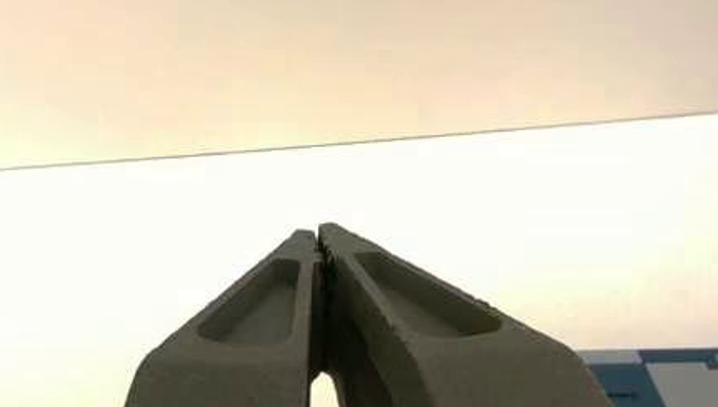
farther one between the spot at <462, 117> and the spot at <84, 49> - The spot at <462, 117>
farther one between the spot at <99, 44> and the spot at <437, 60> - The spot at <437, 60>
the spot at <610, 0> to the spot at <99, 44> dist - 47.9 centimetres
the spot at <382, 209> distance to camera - 67.3 centimetres
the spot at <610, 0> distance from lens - 70.1 centimetres
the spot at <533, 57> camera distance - 72.5 centimetres
